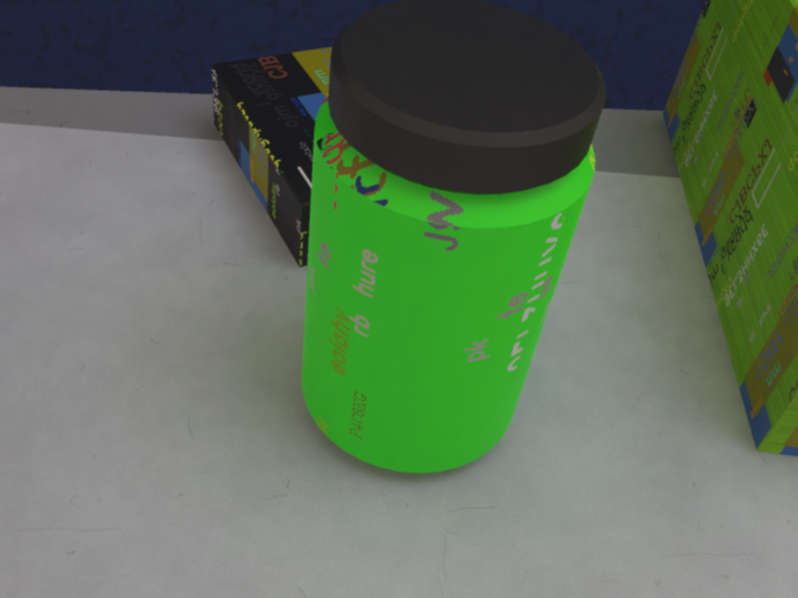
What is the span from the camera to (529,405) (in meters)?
0.266

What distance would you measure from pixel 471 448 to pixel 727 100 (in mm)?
176

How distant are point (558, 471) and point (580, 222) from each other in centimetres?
11.9

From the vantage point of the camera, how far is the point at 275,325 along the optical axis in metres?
0.278

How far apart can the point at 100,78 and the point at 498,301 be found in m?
0.522

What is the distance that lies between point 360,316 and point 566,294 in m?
0.123

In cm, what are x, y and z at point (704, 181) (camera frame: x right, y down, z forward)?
(11.8, -4.6, 33.4)

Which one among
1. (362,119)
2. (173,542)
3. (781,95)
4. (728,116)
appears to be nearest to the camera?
(362,119)

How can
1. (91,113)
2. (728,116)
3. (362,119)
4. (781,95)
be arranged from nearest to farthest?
1. (362,119)
2. (781,95)
3. (728,116)
4. (91,113)

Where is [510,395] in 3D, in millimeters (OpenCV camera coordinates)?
(30, 26, 231)

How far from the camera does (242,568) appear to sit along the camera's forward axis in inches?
8.58

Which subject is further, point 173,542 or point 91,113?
point 91,113

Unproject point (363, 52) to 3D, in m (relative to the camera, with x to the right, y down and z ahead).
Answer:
(-0.007, -0.052, 0.181)

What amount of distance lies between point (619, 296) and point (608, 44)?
1.332ft

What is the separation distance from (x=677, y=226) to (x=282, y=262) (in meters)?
0.156

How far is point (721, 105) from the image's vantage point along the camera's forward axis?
1.070ft

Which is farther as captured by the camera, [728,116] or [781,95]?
[728,116]

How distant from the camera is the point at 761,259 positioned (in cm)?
27.6

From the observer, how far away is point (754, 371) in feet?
0.888

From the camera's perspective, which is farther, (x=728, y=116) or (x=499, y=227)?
(x=728, y=116)

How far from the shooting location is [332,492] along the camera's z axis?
0.236m

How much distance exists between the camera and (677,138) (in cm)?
37.3

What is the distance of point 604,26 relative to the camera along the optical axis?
0.644 m
